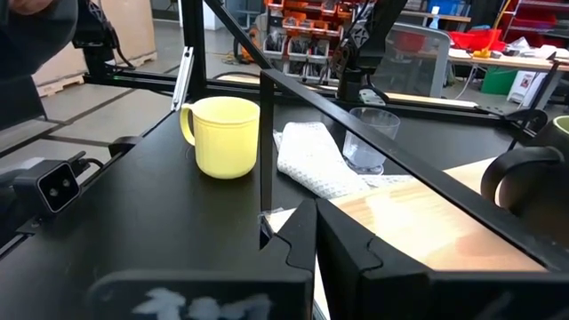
Is it the spot at (268, 38) or the spot at (45, 81) that's closer to the camera?
Answer:
the spot at (268, 38)
Is it the spot at (183, 76) or the spot at (299, 23) that's closer to the camera?
Answer:
the spot at (183, 76)
Is it the spot at (29, 83) or the spot at (366, 44) that's closer to the camera?
Answer:
the spot at (366, 44)
How far is the spot at (16, 296) to the spot at (183, 76) (meters)?
Answer:
0.47 meters
Tell me how far it is between the spot at (299, 23) and the spot at (366, 44). (in meters)
Answer:
1.68 meters
